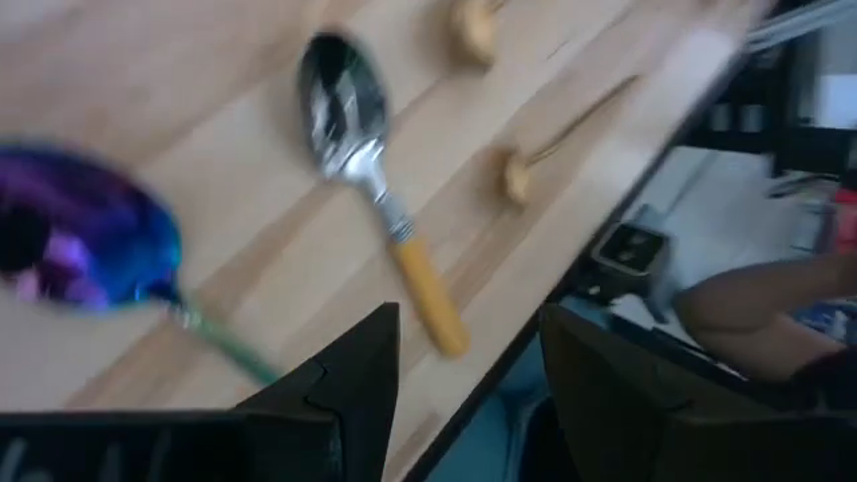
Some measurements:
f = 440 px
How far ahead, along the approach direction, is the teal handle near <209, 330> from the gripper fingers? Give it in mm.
about 51 mm
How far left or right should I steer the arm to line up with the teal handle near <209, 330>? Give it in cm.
left: 9.8 cm
